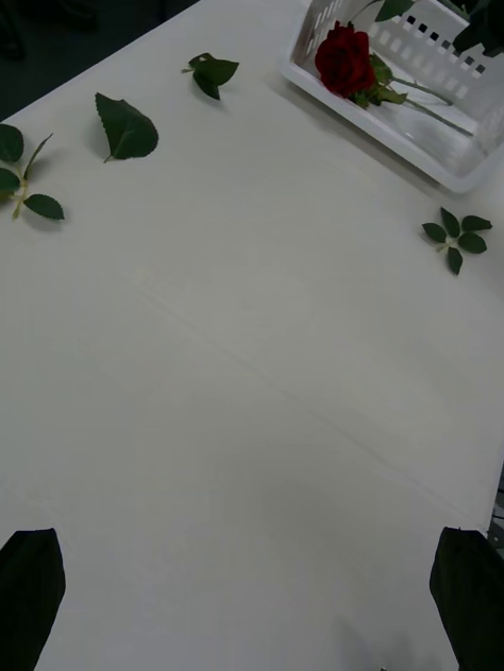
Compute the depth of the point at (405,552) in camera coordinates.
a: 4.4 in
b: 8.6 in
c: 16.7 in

c

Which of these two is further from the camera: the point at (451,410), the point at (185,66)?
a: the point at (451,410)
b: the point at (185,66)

b

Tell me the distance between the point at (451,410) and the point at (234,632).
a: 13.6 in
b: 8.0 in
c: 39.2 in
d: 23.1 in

a

